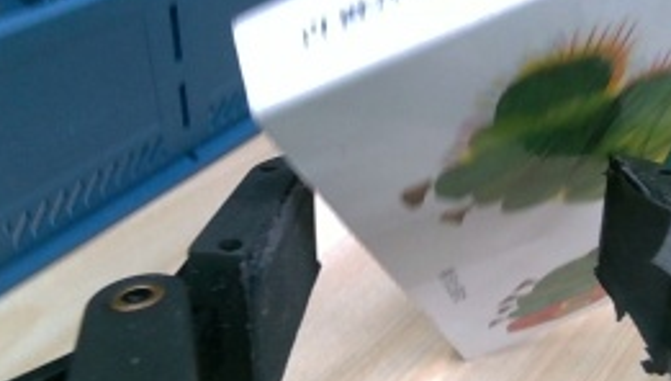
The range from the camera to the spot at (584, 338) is 22.2 centimetres.
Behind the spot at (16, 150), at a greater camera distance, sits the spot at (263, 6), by 3.8 centimetres.
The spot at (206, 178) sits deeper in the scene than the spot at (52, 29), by 8.7 centimetres.
